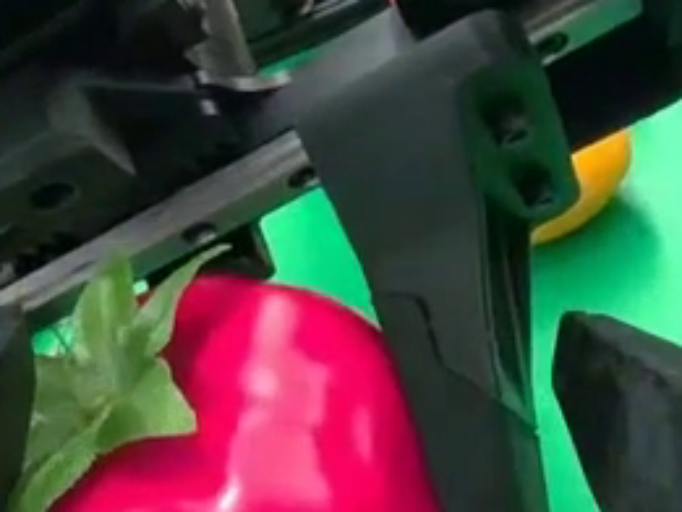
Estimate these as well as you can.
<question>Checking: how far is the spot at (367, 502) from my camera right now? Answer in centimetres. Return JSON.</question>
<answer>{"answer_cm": 10}</answer>
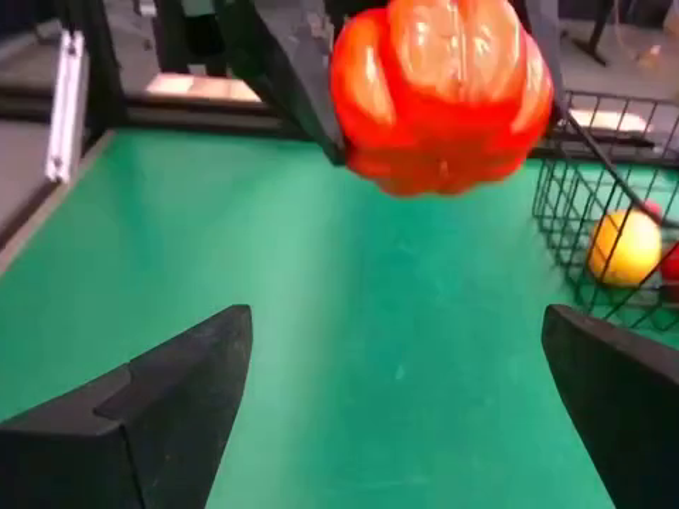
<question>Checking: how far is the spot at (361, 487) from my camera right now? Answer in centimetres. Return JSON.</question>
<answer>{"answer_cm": 26}</answer>
